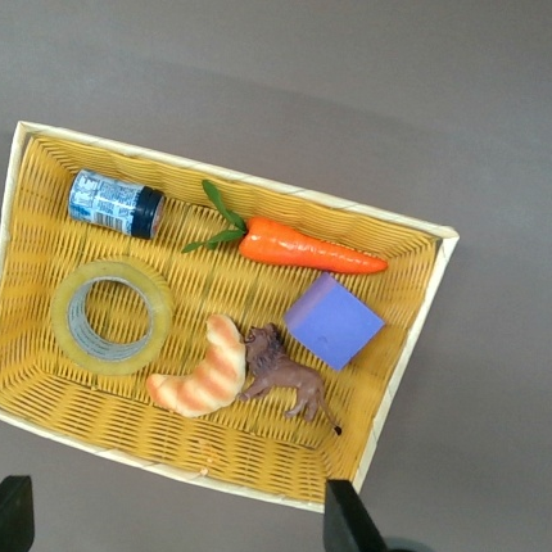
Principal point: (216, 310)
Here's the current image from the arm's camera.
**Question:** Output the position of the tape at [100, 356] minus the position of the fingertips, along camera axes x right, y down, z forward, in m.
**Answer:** (-0.101, -0.015, 0.318)

